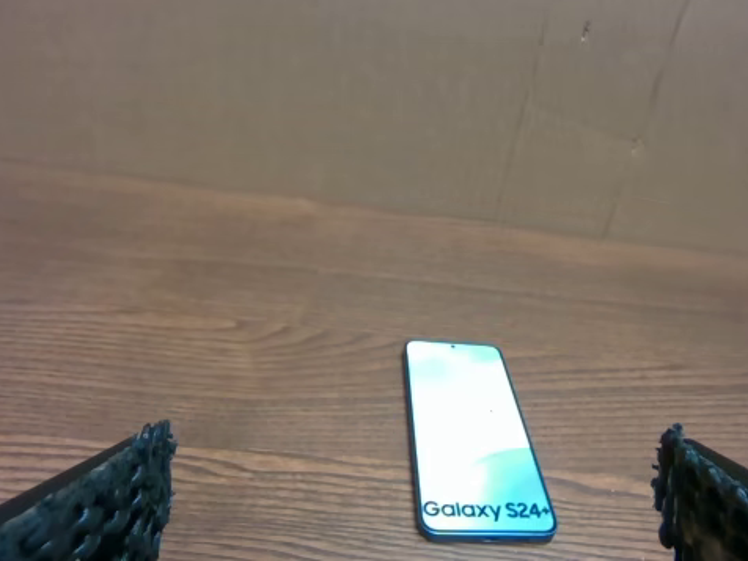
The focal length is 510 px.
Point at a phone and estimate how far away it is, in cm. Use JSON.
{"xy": [476, 440], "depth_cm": 31.3}
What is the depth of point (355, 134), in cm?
58.3
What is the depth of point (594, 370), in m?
0.41
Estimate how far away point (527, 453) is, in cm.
31.0
